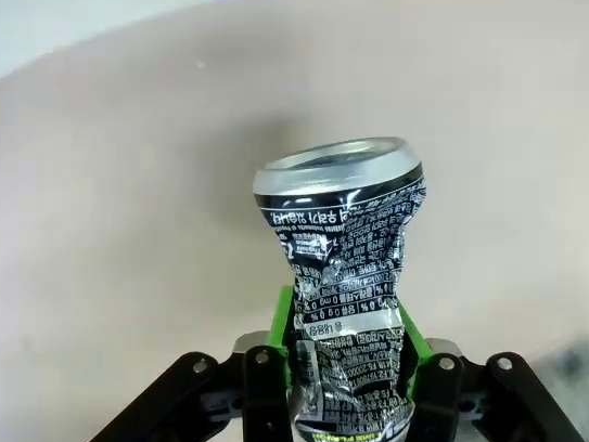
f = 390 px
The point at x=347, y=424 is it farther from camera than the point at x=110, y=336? no
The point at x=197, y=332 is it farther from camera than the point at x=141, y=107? yes
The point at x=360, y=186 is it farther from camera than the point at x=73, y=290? no
